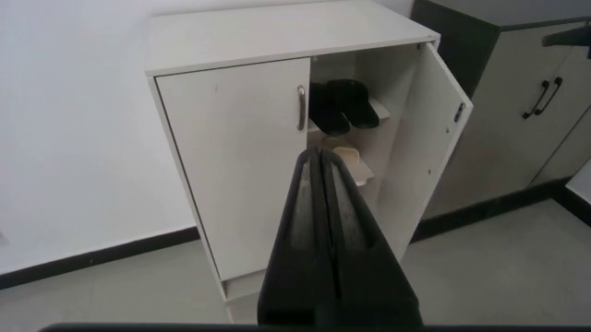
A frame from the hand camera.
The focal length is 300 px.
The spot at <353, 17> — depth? 57 cm
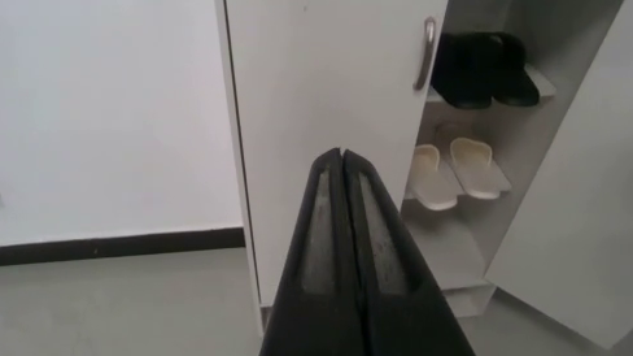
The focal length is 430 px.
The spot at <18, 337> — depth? 86 cm
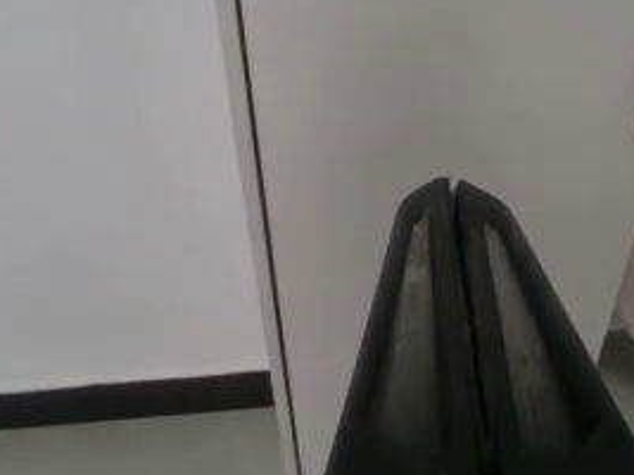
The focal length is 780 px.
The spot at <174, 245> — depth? 80 cm
